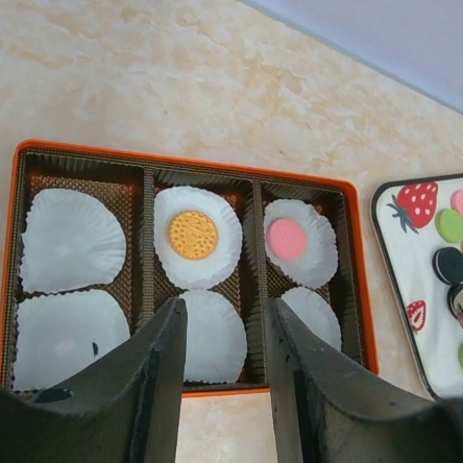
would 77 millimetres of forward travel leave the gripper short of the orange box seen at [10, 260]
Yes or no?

yes

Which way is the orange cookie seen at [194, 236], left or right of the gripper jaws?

left

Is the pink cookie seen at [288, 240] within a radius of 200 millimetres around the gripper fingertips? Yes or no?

no

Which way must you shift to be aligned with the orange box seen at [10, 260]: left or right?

left

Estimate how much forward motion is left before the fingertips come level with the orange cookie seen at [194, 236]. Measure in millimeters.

205

